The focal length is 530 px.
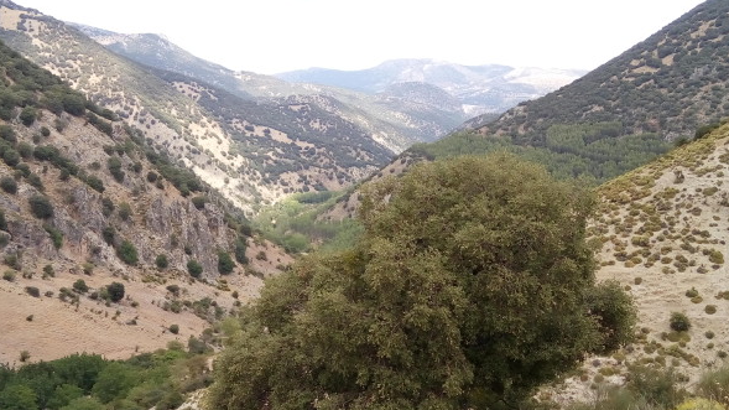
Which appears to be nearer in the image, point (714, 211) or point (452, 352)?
point (452, 352)

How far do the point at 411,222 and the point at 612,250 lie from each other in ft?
48.9

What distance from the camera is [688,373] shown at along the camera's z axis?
17.9 metres

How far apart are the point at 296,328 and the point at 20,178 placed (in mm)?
69468

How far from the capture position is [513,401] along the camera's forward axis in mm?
14946

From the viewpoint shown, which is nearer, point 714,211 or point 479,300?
point 479,300

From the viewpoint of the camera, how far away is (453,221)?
1449 cm

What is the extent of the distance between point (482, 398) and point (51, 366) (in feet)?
152

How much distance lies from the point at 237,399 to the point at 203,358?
114ft

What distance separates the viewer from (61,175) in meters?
72.7

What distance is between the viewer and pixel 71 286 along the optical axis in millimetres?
62573

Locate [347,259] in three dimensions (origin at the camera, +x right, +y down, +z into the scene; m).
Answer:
(-0.49, 1.50, 14.72)

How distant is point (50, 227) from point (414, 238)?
67.3m

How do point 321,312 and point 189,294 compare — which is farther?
point 189,294

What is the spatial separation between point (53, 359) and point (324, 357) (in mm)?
49668

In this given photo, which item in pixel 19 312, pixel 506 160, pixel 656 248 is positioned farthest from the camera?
pixel 19 312

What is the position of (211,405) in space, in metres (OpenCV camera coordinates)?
(-4.09, 5.33, 14.13)

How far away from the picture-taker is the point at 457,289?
12.7 m

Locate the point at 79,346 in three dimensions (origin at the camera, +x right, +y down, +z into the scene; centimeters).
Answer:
(-2983, 1477, 5493)

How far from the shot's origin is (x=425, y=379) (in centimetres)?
1263

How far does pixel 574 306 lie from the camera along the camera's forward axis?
14.3 metres

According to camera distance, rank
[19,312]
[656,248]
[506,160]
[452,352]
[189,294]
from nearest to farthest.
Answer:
[452,352], [506,160], [656,248], [19,312], [189,294]

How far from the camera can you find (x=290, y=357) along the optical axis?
1363 centimetres
